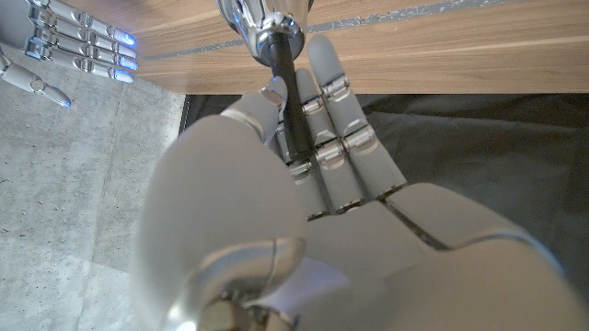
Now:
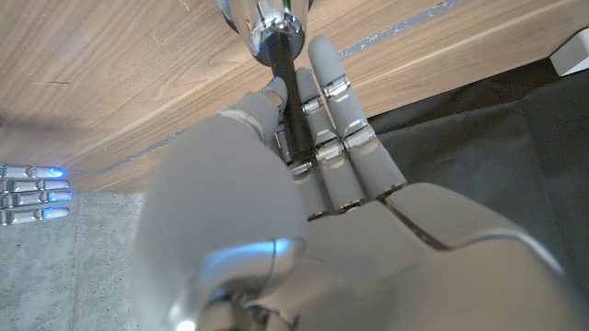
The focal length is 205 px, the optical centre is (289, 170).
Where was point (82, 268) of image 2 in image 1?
[119, 139]
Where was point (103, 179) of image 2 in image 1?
[148, 66]
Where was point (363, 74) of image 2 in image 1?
[429, 43]
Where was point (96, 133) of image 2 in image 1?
[155, 16]
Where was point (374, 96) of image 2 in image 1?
[430, 71]
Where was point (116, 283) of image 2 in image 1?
[143, 163]
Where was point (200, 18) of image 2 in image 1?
out of view
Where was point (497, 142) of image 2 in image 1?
[533, 162]
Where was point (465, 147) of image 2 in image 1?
[497, 156]
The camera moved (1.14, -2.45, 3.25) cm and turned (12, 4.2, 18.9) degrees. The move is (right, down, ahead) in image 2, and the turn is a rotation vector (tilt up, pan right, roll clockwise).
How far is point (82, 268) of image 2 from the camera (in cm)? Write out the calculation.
Match in image 1: (119, 139)
Lens distortion: small, but non-square pixels can throw off triangulation
Depth ≈ 68.4 cm
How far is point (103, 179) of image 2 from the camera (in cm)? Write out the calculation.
Match in image 1: (148, 66)
Lens distortion: small, but non-square pixels can throw off triangulation
Depth ≈ 65.5 cm
